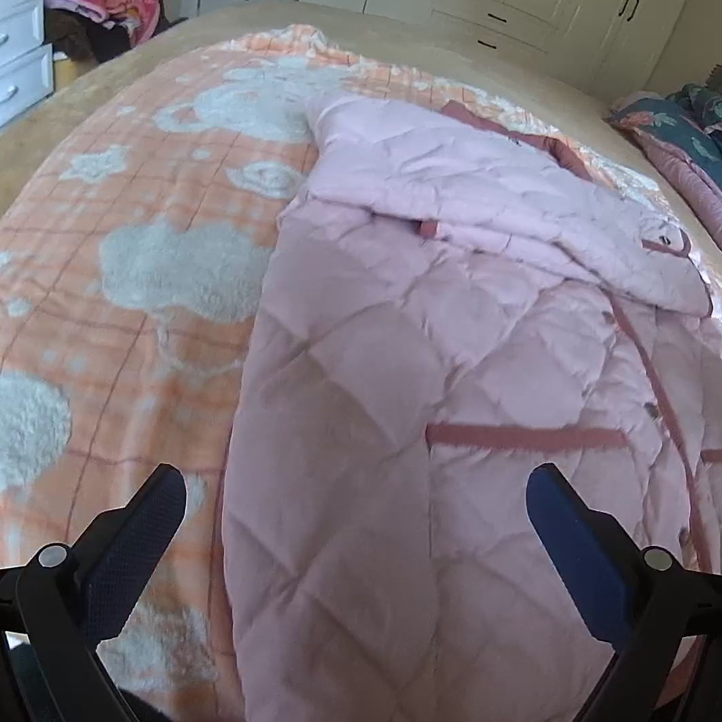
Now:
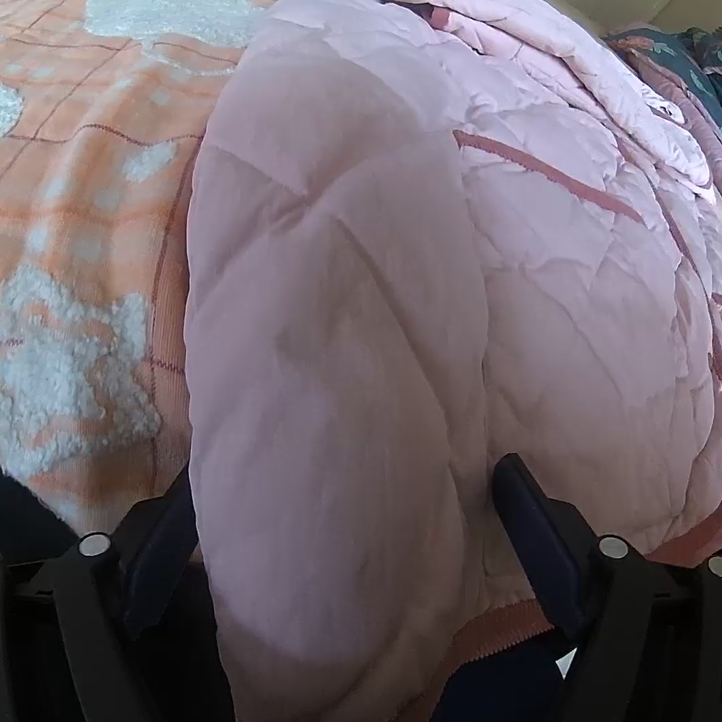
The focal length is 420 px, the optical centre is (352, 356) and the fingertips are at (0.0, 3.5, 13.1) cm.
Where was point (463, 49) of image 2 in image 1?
[450, 274]
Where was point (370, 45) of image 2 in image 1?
[351, 348]
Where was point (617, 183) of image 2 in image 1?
[597, 390]
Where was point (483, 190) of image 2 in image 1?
[447, 489]
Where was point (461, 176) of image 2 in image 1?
[428, 479]
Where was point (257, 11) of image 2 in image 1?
[257, 254]
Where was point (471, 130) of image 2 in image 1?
[443, 418]
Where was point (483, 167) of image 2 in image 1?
[450, 463]
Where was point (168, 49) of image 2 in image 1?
[180, 342]
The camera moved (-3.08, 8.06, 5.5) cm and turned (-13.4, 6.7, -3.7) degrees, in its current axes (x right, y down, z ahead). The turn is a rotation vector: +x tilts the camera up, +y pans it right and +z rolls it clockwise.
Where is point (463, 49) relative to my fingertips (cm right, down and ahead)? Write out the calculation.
Same point in image 1: (450, 274)
Lens distortion: too large to triangulate
Depth by eye ≈ 21.0 cm
Right of the camera ≈ 7.1 cm
Down from the camera ≈ -19.7 cm
Offset = (right, down, depth) − fingertips = (7.1, -19.7, 21.0) − (0.0, 3.5, 13.1) = (7.1, -23.2, 7.9) cm
Between the fingers? no
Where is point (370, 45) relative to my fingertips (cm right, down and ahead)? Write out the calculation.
Same point in image 1: (351, 348)
Lens distortion: too large to triangulate
Depth by eye ≈ 14.3 cm
Right of the camera ≈ 0.7 cm
Down from the camera ≈ -13.3 cm
Offset = (right, down, depth) − fingertips = (0.7, -13.3, 14.3) − (0.0, 3.5, 13.1) = (0.7, -16.8, 1.2) cm
Between the fingers? no
